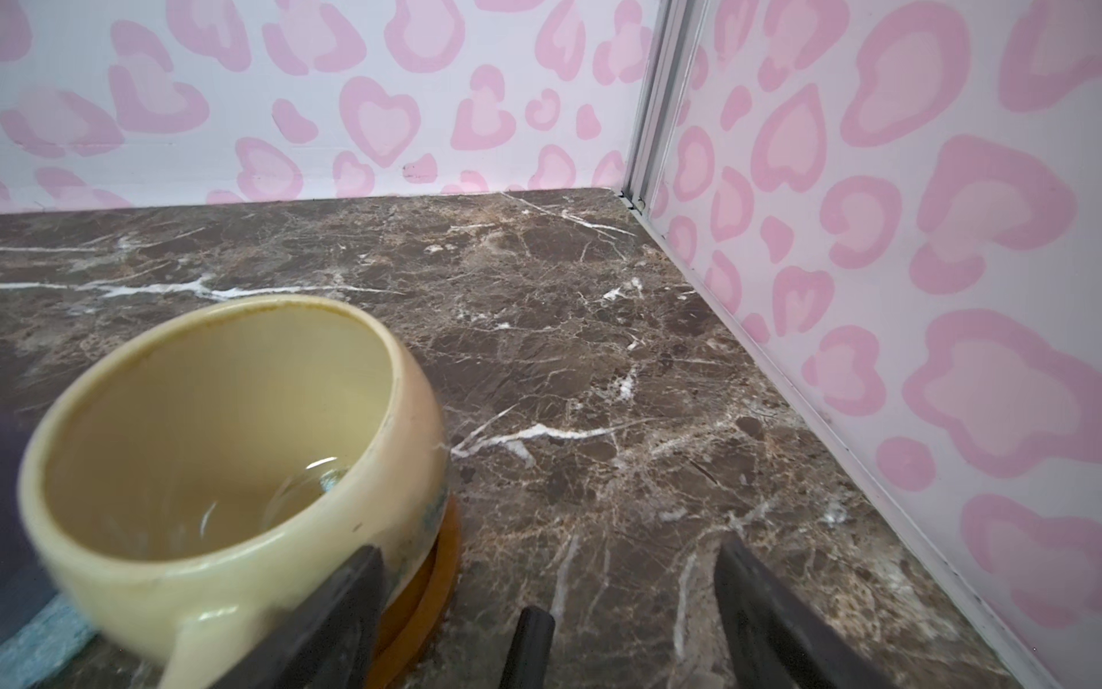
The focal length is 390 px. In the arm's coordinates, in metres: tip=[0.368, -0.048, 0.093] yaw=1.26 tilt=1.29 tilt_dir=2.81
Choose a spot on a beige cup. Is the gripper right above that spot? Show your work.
Beige cup: at (227, 429)
Where the gripper would land: (535, 643)
Error right in the image ≈ -0.118 m
Error up in the image ≈ 0.049 m
Image right, in the arm's axes = (cos(yaw), sin(yaw)) = (cos(1.26), sin(1.26)) = (0.306, 0.952)
Image up, in the arm's axes = (-sin(yaw), cos(yaw)) = (-0.952, 0.306)
Move = error right × image right + error up × image up = -0.118 × (0.306, 0.952) + 0.049 × (-0.952, 0.306) = (-0.083, -0.097) m
Goal = tip + move = (0.368, -0.048) + (-0.083, -0.097) = (0.285, -0.145) m
Length of the move = √((-0.083)² + (-0.097)²) = 0.128 m
Lined up (within 0.02 m)? 0.128 ≥ 0.02, so no
